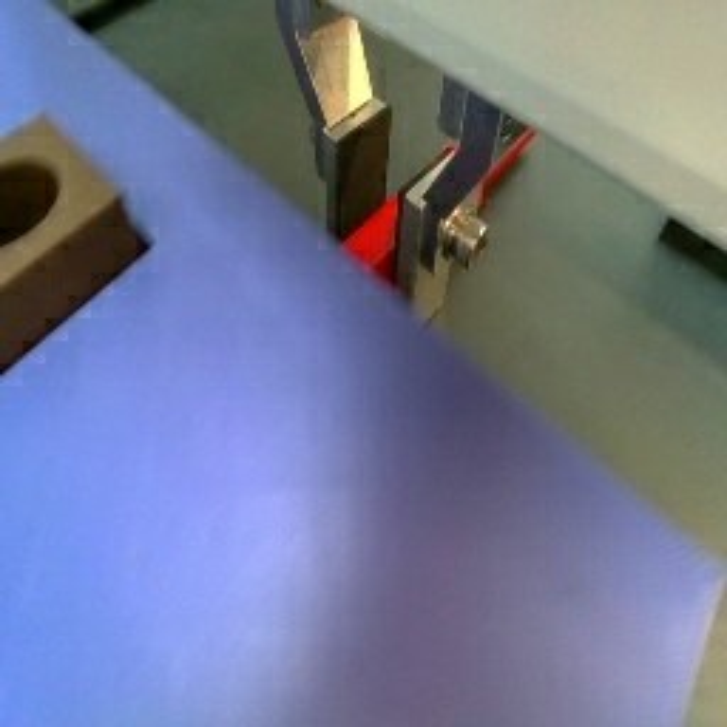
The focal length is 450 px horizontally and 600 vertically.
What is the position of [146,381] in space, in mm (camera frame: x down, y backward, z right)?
(2, -73, -34)

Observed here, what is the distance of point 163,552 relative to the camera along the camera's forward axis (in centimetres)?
6.1

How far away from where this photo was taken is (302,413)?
0.069 m

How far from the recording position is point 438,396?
2.77 inches

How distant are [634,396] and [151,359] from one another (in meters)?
0.131

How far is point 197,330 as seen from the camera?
77 millimetres

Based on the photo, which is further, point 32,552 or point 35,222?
point 35,222

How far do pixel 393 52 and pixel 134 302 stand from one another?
187mm

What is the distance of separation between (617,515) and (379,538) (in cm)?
3.3

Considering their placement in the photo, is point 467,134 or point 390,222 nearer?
point 467,134

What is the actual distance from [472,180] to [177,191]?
65mm

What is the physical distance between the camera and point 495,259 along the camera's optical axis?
0.516 feet

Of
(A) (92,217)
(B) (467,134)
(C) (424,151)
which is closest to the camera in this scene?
(A) (92,217)

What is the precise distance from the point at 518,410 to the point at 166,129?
91 mm

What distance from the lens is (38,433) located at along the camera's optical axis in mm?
69

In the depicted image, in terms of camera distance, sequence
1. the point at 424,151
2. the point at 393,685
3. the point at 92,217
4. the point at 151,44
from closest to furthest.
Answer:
the point at 393,685, the point at 92,217, the point at 424,151, the point at 151,44

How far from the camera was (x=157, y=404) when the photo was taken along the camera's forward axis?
7.1 cm

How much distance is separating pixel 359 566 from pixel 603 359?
0.368 feet

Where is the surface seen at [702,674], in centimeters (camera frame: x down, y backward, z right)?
(5.2, -10.0, 7.9)

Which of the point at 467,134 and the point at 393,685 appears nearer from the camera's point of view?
the point at 393,685

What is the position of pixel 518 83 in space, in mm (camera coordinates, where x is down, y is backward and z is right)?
(-30, -63, 23)

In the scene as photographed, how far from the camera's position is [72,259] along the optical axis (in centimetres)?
7.6

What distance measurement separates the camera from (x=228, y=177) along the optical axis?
0.095m
